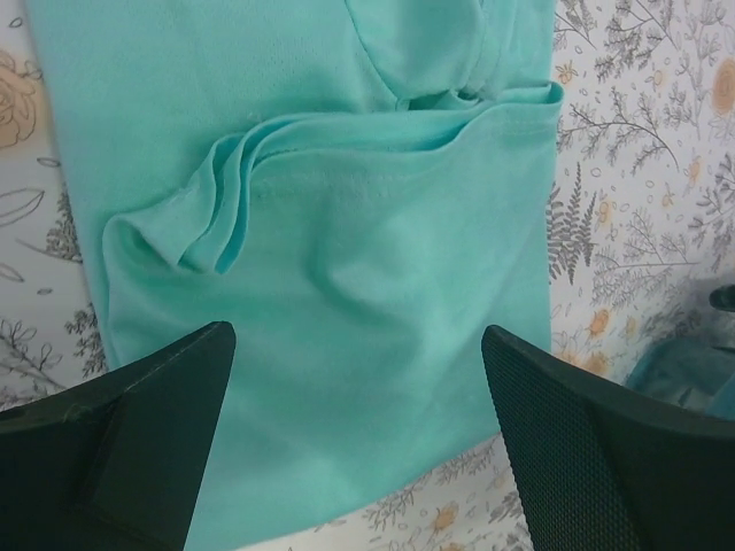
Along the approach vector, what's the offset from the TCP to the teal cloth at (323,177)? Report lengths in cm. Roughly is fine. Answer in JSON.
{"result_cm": 5}
